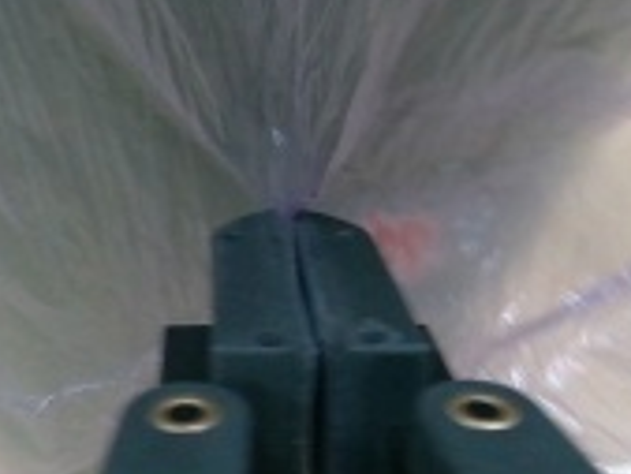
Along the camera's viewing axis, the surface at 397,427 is 8.2 centimetres out.
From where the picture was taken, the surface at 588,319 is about 24.9 centimetres away.
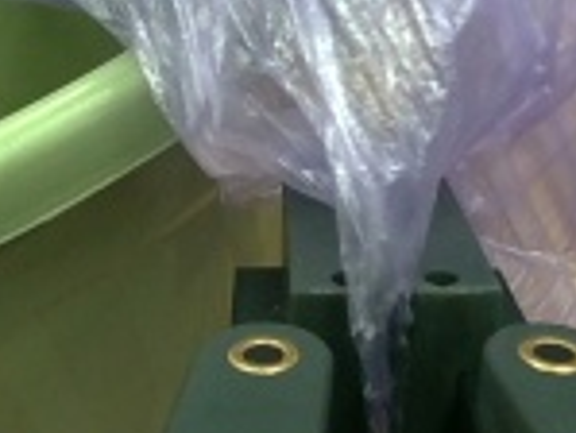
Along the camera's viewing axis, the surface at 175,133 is 8.9 centimetres out.
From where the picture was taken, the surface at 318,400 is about 6.8 centimetres away.
